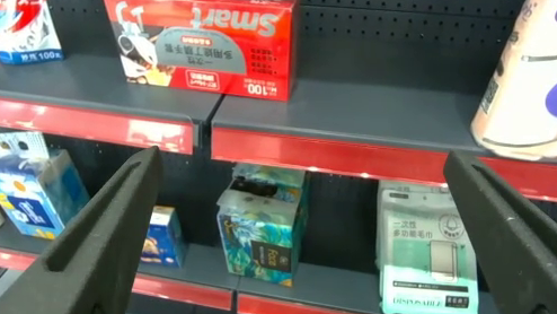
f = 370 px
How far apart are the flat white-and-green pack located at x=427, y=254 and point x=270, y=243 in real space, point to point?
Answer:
I get 11.7 inches.
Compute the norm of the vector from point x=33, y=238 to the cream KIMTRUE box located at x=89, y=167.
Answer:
I'd need a view that shows the cream KIMTRUE box, and this one doesn't.
